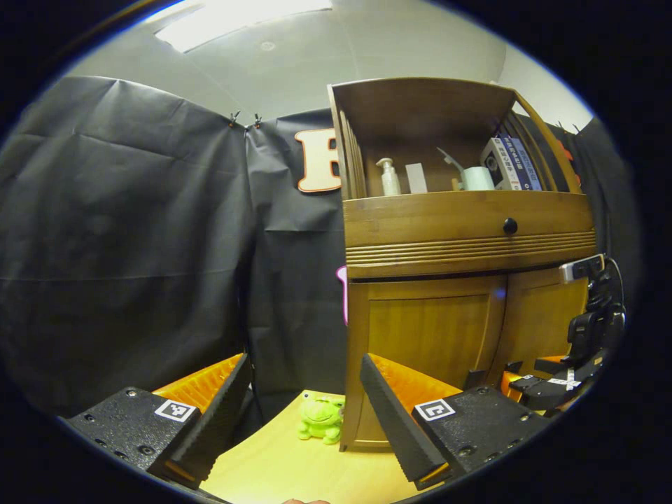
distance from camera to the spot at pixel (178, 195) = 50 centimetres
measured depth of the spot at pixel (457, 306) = 32 centimetres
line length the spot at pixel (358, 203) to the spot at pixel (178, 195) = 51 centimetres
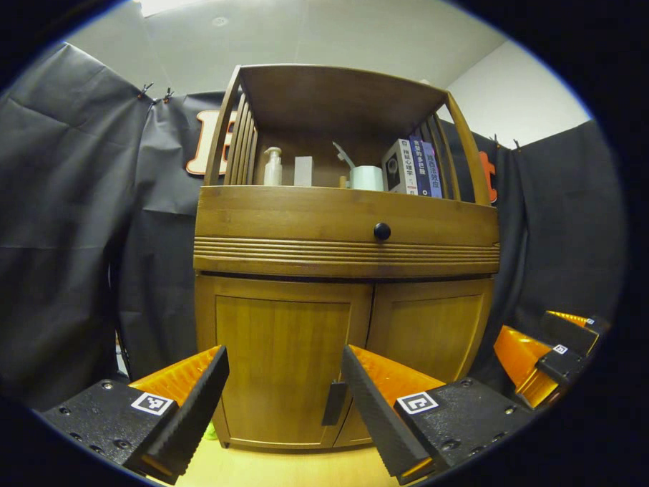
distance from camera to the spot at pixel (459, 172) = 79 centimetres
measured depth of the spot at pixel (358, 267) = 31 centimetres
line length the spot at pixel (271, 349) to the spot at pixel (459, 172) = 95 centimetres
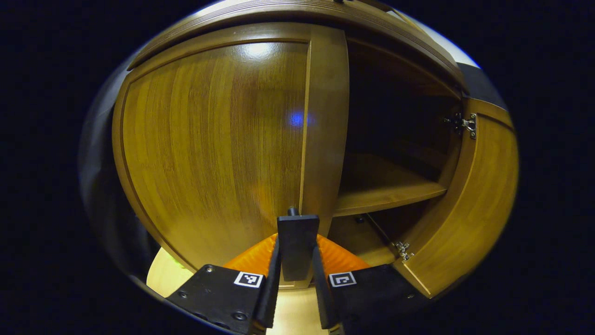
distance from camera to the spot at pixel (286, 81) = 9 centimetres
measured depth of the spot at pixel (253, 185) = 12 centimetres
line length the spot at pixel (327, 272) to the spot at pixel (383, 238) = 39 centimetres
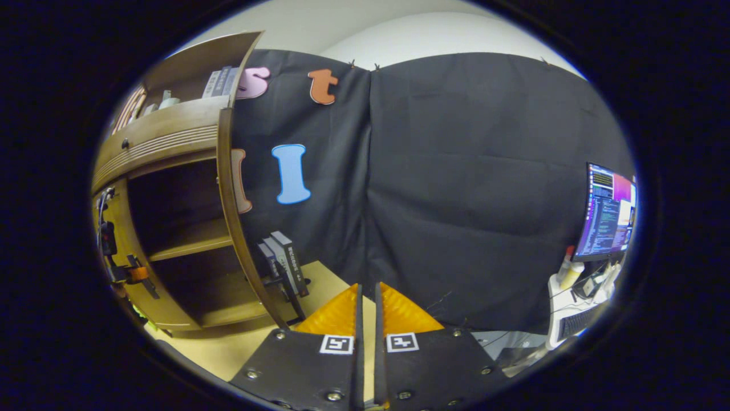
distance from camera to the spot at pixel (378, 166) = 98 centimetres
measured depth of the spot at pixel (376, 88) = 88 centimetres
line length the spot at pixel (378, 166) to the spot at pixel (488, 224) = 65 centimetres
